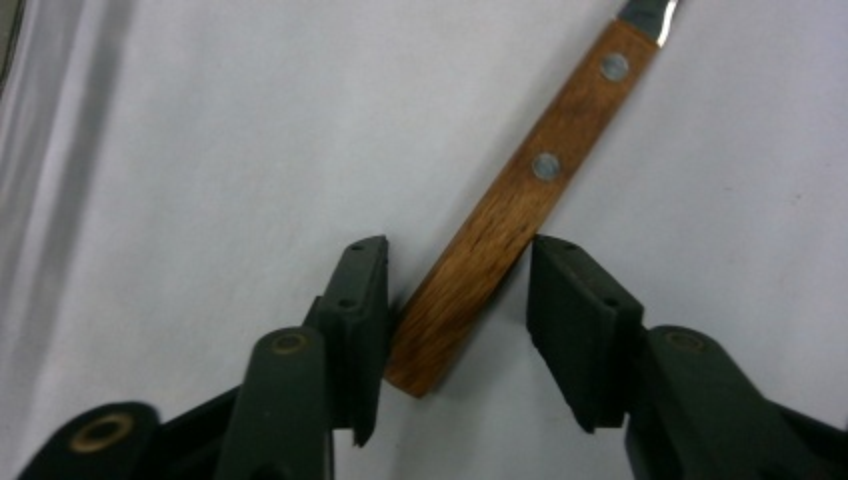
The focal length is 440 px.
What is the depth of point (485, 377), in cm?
10.8
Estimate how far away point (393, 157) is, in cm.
10.9
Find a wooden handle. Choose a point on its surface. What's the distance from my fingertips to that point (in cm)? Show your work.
Where the fingertips would meet: pixel (460, 269), depth ≈ 11.4 cm
Wooden handle: pixel (481, 255), depth ≈ 10.2 cm
Ahead = object depth - fingertip depth = 10.2 - 11.4 = -1.2 cm
Right of the fingertips ≈ 0.4 cm
Down from the fingertips ≈ -0.4 cm
Straight-line distance = √(ahead² + right² + down²) = √((-1.2)² + 0.4² + (-0.4)²) = 1.3 cm
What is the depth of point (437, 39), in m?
0.11
